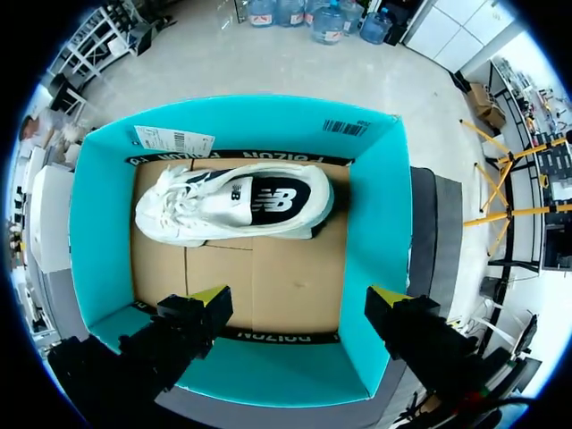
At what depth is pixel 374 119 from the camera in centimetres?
14.0

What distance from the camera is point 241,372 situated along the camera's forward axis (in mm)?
158

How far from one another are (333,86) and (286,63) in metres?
0.429

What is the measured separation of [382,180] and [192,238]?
0.214 m

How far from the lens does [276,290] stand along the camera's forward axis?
10.50 inches

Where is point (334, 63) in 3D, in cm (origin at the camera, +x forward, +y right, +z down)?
(112.1, 28.9, -127.4)

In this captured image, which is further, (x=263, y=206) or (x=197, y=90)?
(x=197, y=90)

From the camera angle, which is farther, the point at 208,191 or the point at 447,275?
the point at 447,275

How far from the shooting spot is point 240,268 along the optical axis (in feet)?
0.868

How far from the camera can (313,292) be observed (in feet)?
0.886

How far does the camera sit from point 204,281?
0.259 meters

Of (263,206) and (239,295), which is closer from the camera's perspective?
(263,206)

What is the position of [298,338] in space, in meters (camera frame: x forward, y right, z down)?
(0.253, -0.001, 0.186)

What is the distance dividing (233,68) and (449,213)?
164.9 centimetres

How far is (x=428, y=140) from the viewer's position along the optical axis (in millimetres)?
1147

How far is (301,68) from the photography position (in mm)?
1099

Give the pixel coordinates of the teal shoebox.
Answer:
(372, 231)

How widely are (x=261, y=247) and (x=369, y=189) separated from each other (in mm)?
168
